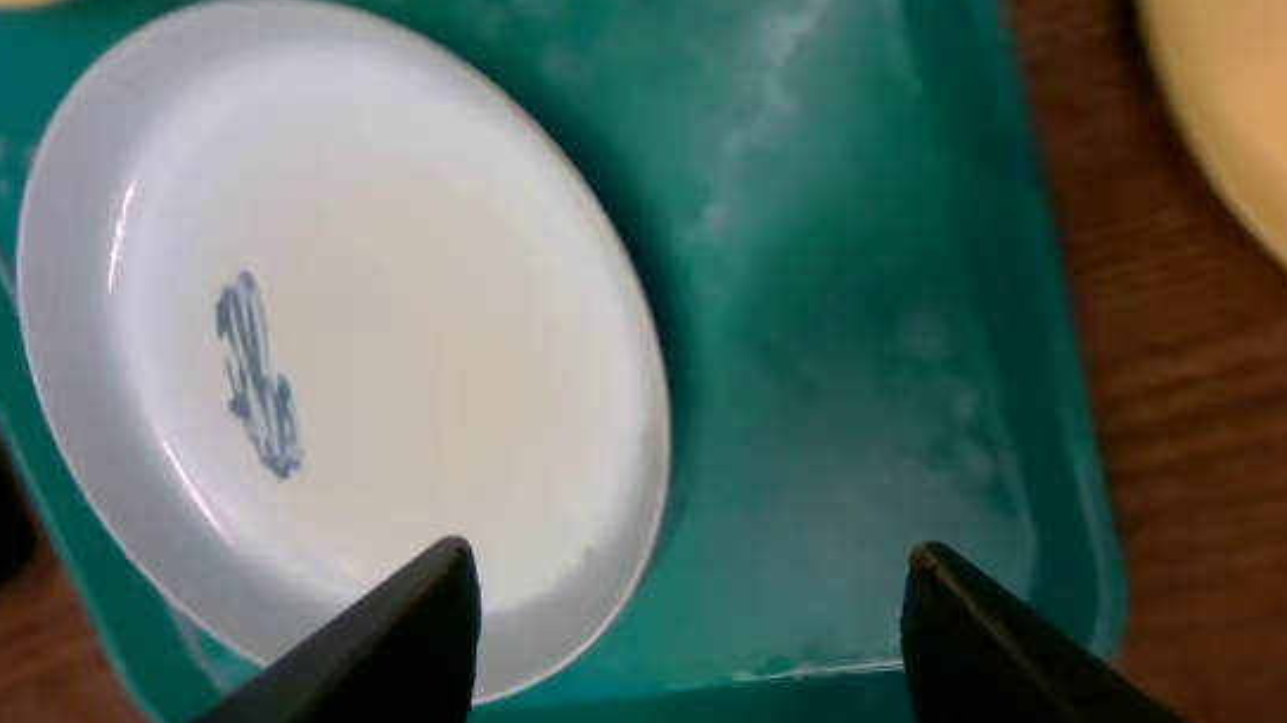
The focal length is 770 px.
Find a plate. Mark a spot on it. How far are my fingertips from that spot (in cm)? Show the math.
Where the fingertips would meet: pixel (685, 583), depth ~ 9.5 cm
Plate: pixel (344, 354), depth ~ 20.9 cm
Ahead = object depth - fingertip depth = 20.9 - 9.5 = 11.4 cm
Right of the fingertips ~ -9.3 cm
Down from the fingertips ~ -2.0 cm
Straight-line distance = sqrt(ahead**2 + right**2 + down**2) = sqrt(11.4**2 + (-9.3)**2 + (-2.0)**2) = 14.8 cm
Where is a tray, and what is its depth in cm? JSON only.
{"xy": [733, 27], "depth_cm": 16.4}
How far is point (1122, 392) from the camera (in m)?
0.165
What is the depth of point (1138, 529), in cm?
17.1
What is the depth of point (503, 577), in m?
0.214
